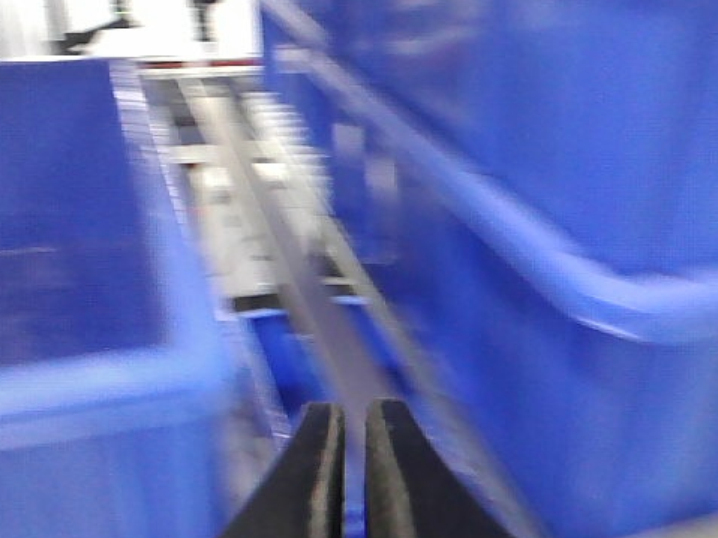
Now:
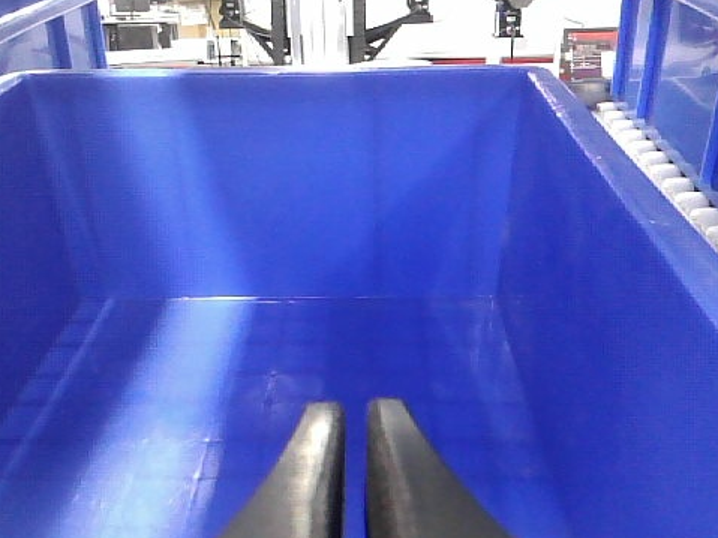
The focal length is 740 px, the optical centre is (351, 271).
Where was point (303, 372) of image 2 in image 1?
out of view
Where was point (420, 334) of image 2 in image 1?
[72, 268]
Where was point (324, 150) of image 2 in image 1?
out of view
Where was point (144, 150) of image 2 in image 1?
out of view
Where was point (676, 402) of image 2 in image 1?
hidden
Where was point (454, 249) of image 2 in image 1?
[97, 202]
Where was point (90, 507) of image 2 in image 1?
out of view
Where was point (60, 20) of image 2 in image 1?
out of view
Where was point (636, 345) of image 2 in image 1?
hidden
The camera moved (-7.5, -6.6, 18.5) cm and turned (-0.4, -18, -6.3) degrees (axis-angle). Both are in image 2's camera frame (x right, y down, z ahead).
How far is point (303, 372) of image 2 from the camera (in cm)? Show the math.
Match in image 1: out of view, so can't triangulate
Depth by eye ≈ 47.1 cm
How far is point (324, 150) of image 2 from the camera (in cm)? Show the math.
Match in image 1: out of view, so can't triangulate
Depth by eye ≈ 49.4 cm
